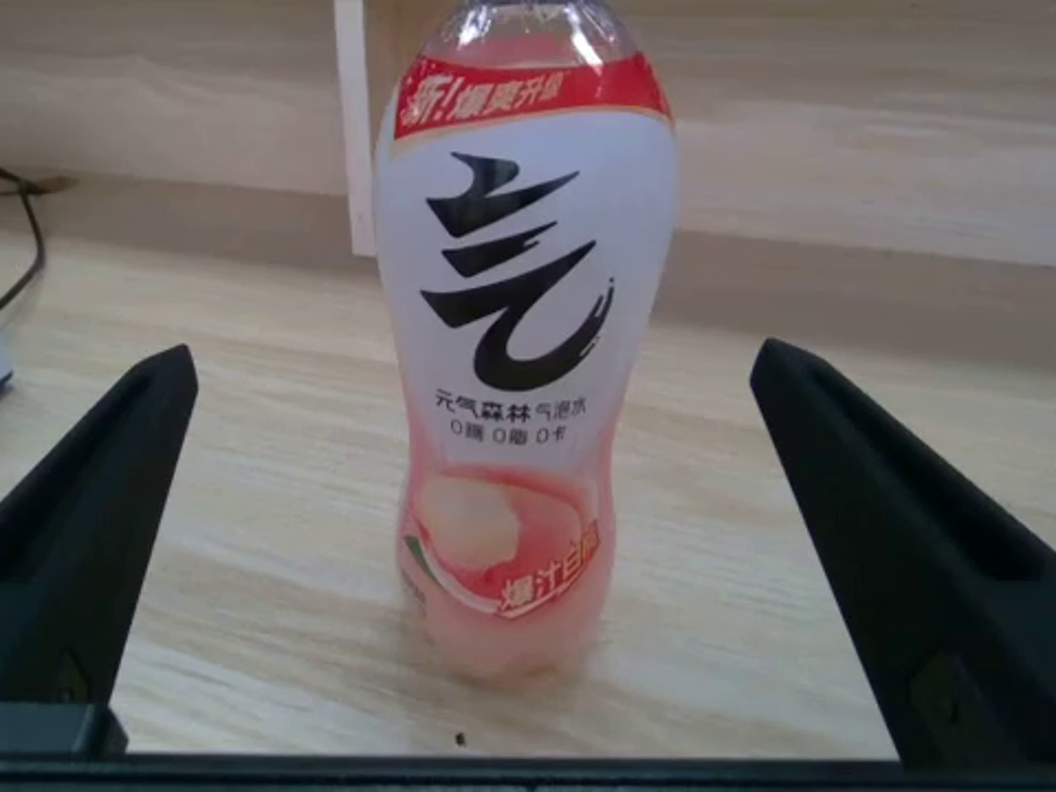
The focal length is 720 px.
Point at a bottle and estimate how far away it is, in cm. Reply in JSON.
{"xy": [520, 350], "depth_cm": 14.7}
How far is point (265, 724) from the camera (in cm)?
21.4
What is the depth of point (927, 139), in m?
0.41
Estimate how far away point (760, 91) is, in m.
0.43
